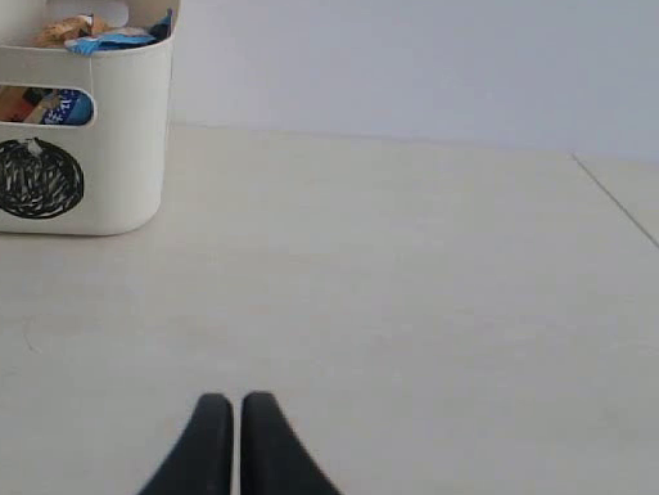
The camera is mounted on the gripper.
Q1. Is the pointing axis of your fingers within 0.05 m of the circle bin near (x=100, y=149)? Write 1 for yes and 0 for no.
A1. 0

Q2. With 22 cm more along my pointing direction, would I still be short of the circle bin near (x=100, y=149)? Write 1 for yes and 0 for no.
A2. 1

